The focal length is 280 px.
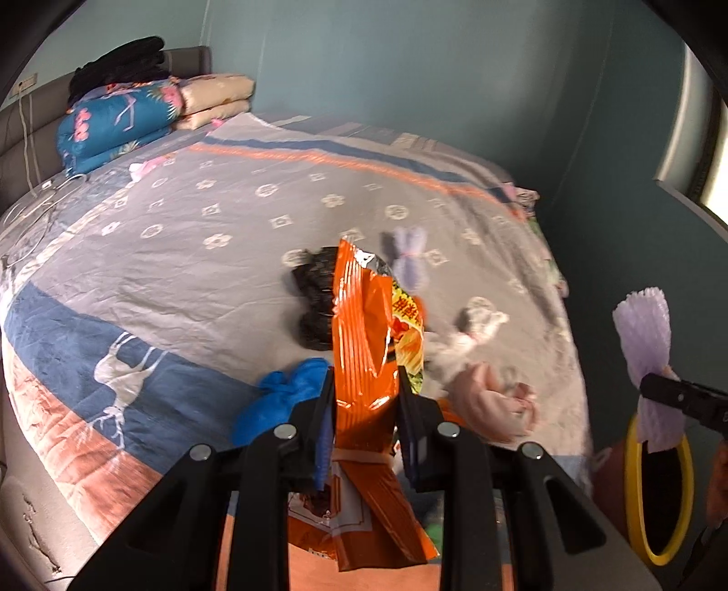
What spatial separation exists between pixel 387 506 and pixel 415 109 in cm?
171.9

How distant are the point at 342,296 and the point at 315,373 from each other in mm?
171

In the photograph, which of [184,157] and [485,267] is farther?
[184,157]

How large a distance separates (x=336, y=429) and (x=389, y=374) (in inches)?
1.09

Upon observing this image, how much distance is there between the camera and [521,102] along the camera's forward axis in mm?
1023

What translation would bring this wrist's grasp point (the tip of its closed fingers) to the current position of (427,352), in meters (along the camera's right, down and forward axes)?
(0.073, 0.016, 0.184)

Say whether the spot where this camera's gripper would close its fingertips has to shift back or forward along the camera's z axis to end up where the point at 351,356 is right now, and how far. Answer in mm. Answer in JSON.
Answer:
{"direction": "back", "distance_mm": 38}

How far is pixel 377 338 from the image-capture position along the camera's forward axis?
96 millimetres

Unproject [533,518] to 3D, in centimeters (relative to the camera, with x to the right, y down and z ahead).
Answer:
(3.8, 4.7, 4.1)

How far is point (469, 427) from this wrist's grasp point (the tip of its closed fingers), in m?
0.184

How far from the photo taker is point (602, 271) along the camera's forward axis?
2.491 feet

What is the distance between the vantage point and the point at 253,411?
0.215 meters

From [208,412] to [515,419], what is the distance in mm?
301

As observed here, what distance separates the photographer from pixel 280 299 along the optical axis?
1.155 ft

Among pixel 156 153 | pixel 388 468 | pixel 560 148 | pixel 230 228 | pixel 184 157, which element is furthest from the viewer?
pixel 560 148

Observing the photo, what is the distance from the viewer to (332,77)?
49.48 inches

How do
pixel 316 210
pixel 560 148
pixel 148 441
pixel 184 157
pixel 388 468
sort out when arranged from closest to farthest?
pixel 388 468 → pixel 148 441 → pixel 316 210 → pixel 184 157 → pixel 560 148

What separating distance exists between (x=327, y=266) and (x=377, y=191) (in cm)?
32.8

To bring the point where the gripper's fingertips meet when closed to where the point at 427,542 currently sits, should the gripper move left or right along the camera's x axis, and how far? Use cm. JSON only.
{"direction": "right", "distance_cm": 2.1}

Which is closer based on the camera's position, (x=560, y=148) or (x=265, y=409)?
(x=265, y=409)

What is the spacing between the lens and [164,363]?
9.78 inches

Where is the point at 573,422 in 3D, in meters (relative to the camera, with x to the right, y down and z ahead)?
(0.277, 0.150, 0.270)

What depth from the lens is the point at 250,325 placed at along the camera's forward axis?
12.33 inches

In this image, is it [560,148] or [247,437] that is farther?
[560,148]

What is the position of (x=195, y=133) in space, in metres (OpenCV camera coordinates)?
(-0.815, -0.851, 0.974)

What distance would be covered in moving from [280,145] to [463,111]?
3.640 ft

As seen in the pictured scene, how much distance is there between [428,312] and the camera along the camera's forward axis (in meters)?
0.378
